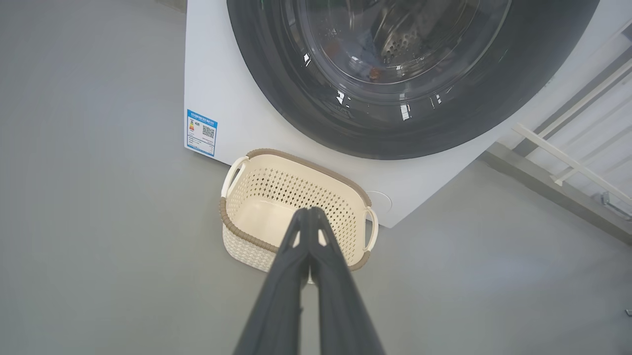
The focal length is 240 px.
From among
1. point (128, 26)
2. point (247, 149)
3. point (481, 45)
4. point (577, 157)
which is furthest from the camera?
point (577, 157)

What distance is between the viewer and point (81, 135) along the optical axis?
49.4 cm

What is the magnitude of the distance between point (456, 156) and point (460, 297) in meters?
0.397

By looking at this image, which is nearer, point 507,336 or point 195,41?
point 195,41

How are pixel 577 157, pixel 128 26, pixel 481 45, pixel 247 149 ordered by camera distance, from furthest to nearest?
pixel 577 157, pixel 128 26, pixel 247 149, pixel 481 45

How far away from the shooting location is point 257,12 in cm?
32.6

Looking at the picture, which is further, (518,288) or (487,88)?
(518,288)

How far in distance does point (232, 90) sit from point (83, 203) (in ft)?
1.109

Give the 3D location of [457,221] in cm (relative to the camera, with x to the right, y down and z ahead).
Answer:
(50.3, 17.9, 84.6)

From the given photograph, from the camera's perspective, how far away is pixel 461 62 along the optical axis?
359 mm

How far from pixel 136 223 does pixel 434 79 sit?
57.7cm

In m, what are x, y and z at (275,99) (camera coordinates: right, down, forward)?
(-0.068, -0.122, 0.406)

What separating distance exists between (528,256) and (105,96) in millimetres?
1456

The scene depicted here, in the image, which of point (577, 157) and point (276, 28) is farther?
point (577, 157)

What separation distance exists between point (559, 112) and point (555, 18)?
1393 mm

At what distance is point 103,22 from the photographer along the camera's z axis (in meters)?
0.708

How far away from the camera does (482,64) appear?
1.111 ft

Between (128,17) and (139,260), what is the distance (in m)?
0.830

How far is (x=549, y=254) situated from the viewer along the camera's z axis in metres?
0.956

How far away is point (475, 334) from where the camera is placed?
21.83 inches

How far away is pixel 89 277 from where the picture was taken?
35.5cm

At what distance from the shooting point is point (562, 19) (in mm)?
273

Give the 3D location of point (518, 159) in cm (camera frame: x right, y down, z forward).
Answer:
(123.5, -7.2, 143.4)
